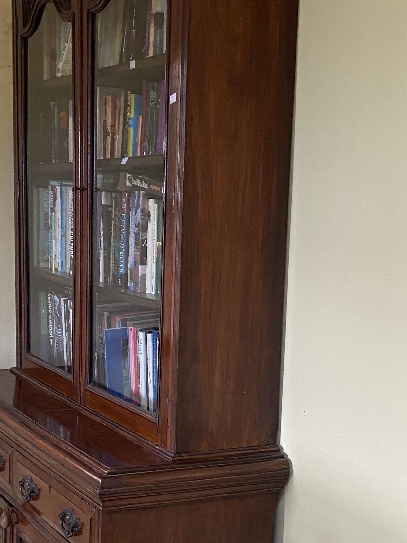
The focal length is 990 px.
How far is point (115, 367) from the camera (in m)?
2.096
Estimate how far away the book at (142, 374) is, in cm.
199.8
